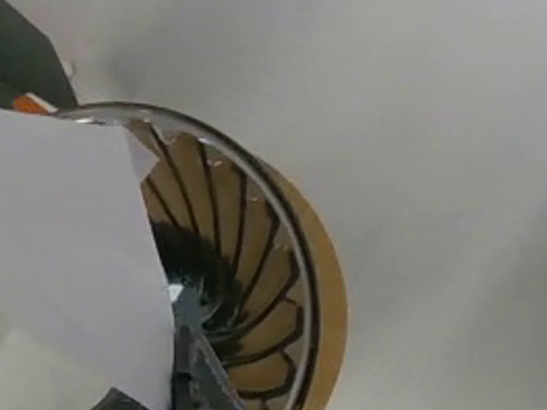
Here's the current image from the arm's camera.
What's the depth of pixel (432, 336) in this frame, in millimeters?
Around 383 millimeters.
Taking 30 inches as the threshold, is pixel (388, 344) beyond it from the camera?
No
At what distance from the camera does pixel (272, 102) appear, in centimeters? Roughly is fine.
41 centimeters, roughly.
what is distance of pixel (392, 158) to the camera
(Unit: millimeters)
I'd estimate 396 millimeters.
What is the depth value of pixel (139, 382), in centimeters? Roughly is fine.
About 11 centimeters.
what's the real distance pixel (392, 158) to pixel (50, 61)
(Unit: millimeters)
~170 millimeters
